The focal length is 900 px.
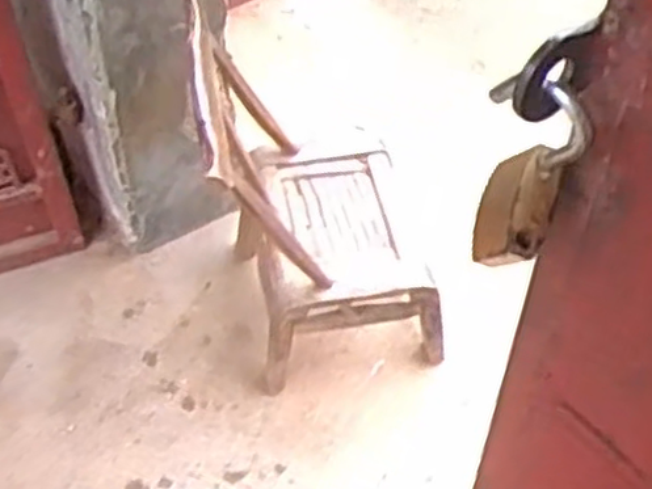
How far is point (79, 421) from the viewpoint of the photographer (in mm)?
1718

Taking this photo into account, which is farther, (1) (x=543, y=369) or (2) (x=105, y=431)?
(2) (x=105, y=431)

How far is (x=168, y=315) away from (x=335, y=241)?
439 millimetres

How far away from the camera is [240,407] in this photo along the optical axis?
173.7cm

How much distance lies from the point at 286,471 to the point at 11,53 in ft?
3.05

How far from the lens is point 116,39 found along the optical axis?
1.58 m

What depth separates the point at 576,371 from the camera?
0.57 meters

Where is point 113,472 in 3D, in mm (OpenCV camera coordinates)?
(-390, 418, 1658)

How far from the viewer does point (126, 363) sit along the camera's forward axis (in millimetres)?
1793

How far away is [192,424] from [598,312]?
130.7 centimetres

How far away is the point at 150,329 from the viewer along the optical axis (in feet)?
6.12

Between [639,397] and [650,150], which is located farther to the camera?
[639,397]

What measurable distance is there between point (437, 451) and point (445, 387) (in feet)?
0.43

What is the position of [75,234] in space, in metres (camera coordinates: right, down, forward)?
(-0.556, -0.023, 1.989)

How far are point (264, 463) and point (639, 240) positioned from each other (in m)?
1.29

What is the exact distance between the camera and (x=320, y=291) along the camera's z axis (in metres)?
1.54

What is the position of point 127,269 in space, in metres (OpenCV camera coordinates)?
(-0.433, 0.054, 1.966)

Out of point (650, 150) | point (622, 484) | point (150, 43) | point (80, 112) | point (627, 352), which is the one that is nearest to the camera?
point (650, 150)

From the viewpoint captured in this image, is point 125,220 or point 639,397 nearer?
point 639,397

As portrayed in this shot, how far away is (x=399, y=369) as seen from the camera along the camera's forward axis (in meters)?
1.79

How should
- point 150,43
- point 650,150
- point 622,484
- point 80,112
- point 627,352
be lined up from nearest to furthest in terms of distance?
point 650,150, point 627,352, point 622,484, point 150,43, point 80,112

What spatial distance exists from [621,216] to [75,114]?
4.933 ft

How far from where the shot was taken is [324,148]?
212.9cm
